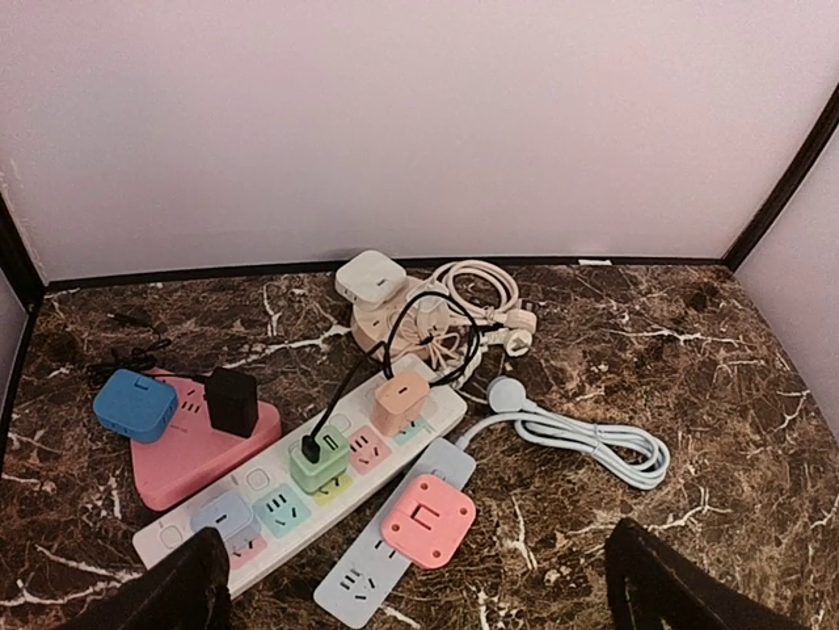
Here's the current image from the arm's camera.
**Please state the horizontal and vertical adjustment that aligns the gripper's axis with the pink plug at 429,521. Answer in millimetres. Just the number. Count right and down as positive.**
12, 177

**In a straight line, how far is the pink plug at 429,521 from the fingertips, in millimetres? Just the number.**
238

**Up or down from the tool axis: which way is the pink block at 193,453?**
down

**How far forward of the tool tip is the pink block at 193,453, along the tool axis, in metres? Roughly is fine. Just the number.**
0.18

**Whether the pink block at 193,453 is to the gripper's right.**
no

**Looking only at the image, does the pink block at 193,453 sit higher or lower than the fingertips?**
higher

